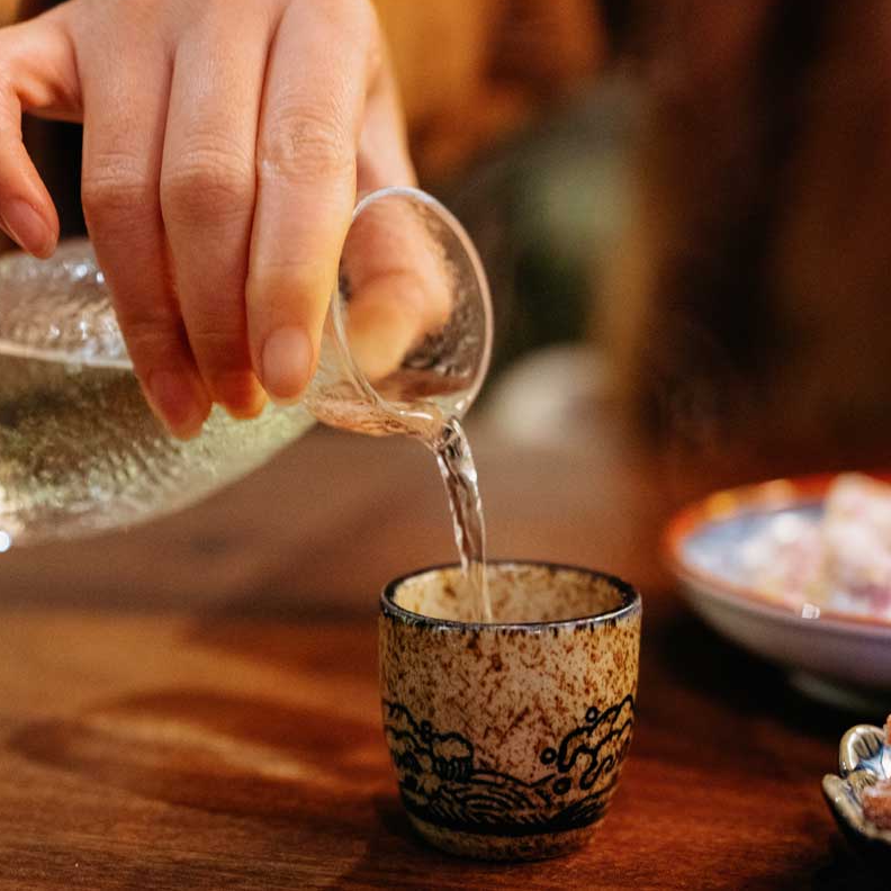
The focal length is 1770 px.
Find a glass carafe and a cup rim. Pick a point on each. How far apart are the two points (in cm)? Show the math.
Glass carafe: pixel (82, 421), depth: about 42.5 cm
Cup rim: pixel (563, 623), depth: about 34.1 cm
Offset in the image plane: about 11.8 cm
Depth offset = 42.5 - 34.1 = 8.4 cm
Total distance = sqrt(offset in the image plane^2 + depth offset^2) = sqrt(11.8^2 + 8.4^2) = 14.5 cm
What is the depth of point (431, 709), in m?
0.34
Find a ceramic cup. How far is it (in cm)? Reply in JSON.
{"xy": [509, 705], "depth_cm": 33.9}
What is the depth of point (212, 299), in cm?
34.8
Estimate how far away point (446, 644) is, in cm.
34.1
